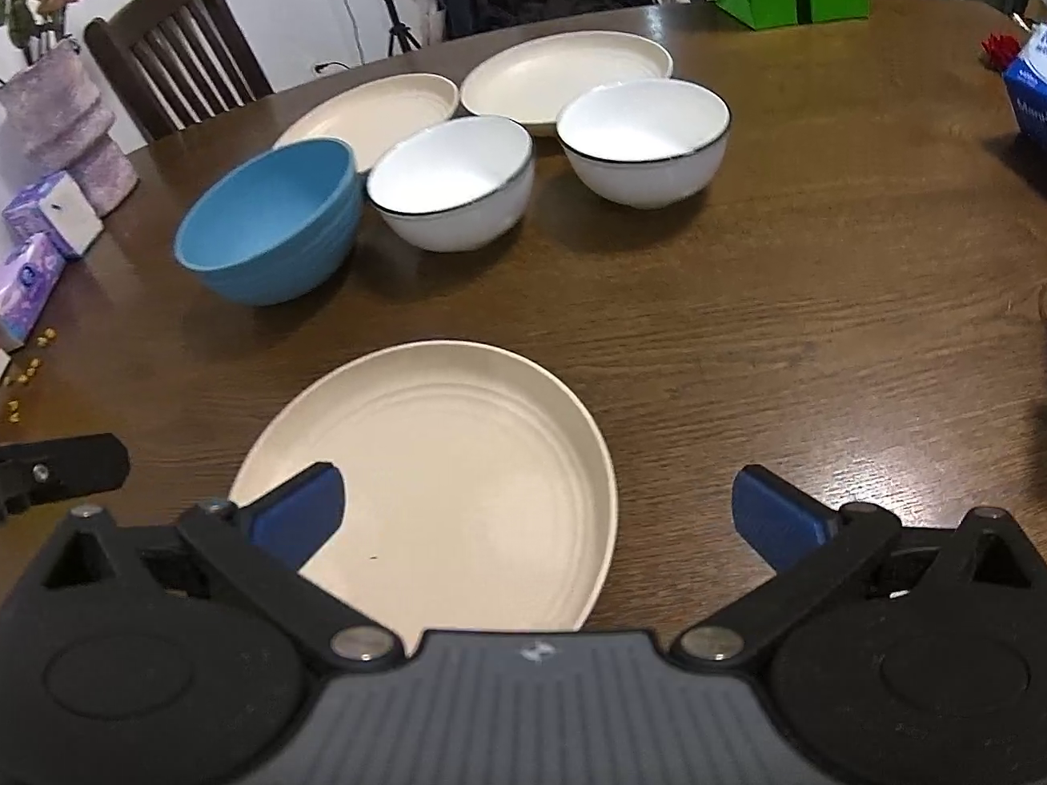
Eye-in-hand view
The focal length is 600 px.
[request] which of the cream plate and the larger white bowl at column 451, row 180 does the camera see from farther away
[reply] the larger white bowl
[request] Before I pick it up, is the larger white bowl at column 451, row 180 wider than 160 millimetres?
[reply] no
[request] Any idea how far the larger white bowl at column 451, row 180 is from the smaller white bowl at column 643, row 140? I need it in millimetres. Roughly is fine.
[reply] 147 millimetres
